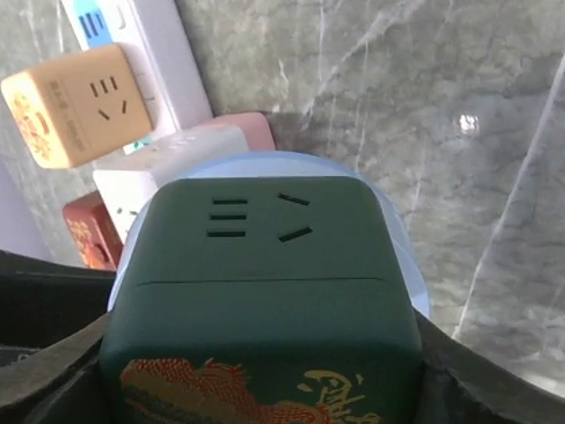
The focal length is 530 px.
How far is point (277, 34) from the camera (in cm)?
26.2
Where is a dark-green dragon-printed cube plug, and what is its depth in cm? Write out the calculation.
Position in the image: (262, 365)
Endpoints: (100, 348), (418, 343)
Apparent size = √((418 - 100)² + (348 - 343)²) = 318 px
Physical size ≈ 5.2 cm
Distance from the camera = focal length × physical size / apparent size = 530 × 5.2 / 318 = 8.7 cm
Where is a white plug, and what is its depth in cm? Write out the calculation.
Position in the image: (130, 180)
Endpoints: (106, 205), (216, 126)
Apparent size = √((216 - 106)² + (205 - 126)²) = 135 px
Physical size ≈ 7.0 cm
Distance from the camera = focal length × physical size / apparent size = 530 × 7.0 / 135 = 27.5 cm
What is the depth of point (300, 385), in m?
0.087
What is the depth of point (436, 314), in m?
0.280
